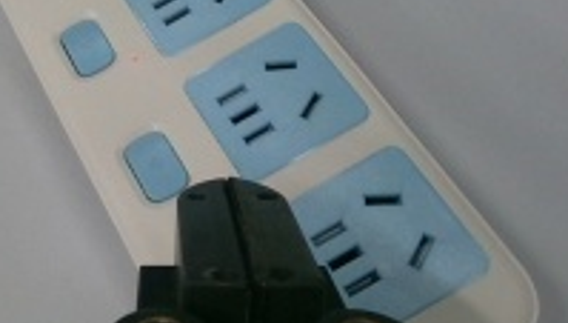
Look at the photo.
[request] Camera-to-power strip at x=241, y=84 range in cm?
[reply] Roughly 15.6 cm from the viewpoint.
